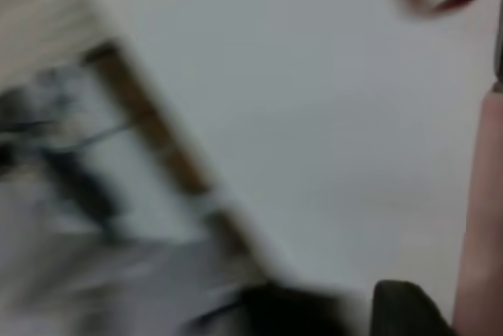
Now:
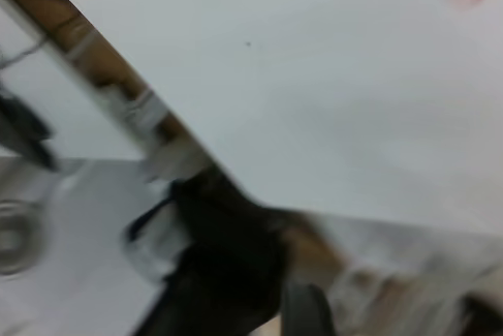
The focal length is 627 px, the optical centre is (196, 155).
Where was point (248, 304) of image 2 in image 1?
out of view
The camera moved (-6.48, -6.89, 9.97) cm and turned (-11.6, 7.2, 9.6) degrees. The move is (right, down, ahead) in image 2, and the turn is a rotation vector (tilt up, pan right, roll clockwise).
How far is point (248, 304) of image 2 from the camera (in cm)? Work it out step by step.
Same point in image 1: out of view, so can't triangulate
Depth ≈ 192.3 cm
